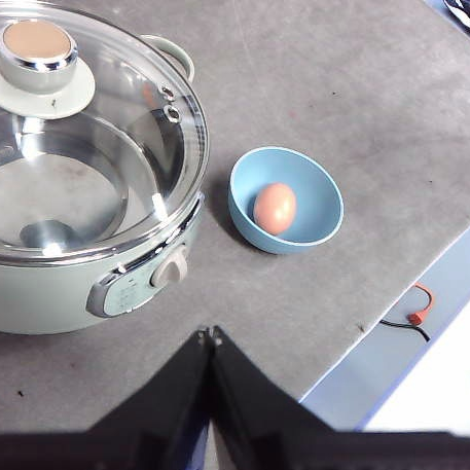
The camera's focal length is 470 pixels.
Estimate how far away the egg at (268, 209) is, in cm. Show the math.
Physical span ≈ 4.2 cm
Edge pixels: (254, 209), (295, 209)
Span in pixels = 295 - 254 = 41 px
Depth = focal length × physical span / span in pixels = 470 × 4.2 / 41 = 48.1 cm
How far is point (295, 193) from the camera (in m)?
0.498
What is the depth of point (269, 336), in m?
0.438
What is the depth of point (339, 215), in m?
0.455
